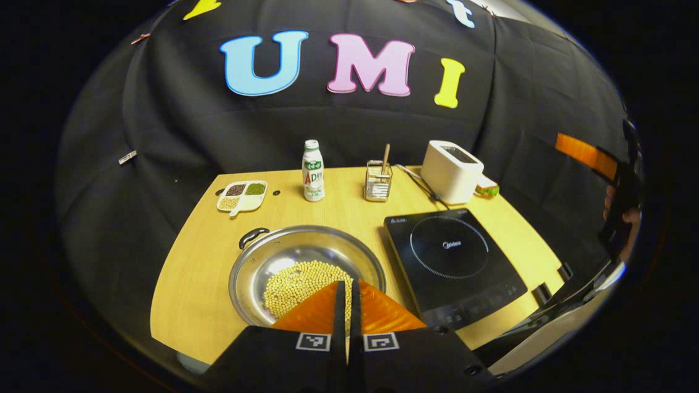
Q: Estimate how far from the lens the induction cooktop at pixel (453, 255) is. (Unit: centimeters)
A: 36.9 cm
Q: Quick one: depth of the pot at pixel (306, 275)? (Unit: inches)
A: 14.7 in
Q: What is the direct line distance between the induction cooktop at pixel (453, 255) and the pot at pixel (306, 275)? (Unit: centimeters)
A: 31.9 cm
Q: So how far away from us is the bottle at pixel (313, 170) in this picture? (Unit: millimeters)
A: 551 mm
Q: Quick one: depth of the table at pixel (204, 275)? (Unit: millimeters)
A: 339 mm
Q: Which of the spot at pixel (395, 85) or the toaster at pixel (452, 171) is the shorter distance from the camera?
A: The toaster at pixel (452, 171)
